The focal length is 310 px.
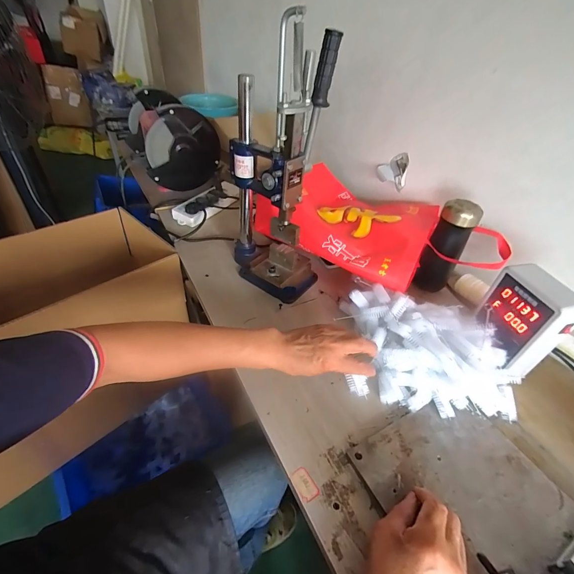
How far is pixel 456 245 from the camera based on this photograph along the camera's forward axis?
2.115ft

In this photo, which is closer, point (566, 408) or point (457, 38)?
point (566, 408)

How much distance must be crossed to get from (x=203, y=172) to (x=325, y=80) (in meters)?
0.592

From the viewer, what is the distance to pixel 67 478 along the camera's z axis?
33.10 inches

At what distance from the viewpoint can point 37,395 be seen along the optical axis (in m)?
0.293

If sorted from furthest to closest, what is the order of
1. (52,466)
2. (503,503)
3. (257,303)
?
(52,466) → (257,303) → (503,503)

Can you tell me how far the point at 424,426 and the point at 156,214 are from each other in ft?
2.719

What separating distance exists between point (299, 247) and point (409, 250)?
24.4cm

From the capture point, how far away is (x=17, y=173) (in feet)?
4.245

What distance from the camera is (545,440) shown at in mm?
486

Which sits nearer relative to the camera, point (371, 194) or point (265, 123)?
point (371, 194)

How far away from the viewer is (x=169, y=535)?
444mm

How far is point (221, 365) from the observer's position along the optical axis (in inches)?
17.84

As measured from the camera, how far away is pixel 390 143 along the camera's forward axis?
0.887m

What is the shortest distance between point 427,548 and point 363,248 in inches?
19.40

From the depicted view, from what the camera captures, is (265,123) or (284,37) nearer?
(284,37)

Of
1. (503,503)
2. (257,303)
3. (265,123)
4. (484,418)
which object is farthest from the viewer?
(265,123)

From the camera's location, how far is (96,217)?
2.706 ft

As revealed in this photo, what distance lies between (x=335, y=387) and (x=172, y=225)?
2.087 feet

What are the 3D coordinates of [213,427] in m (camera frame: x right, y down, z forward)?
(-0.257, 0.485, 1.091)

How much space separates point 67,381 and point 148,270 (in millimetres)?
381

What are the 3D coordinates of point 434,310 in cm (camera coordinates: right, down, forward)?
(25.6, 4.0, 54.8)

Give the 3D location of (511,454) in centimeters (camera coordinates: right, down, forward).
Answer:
(31.7, 23.7, 45.4)
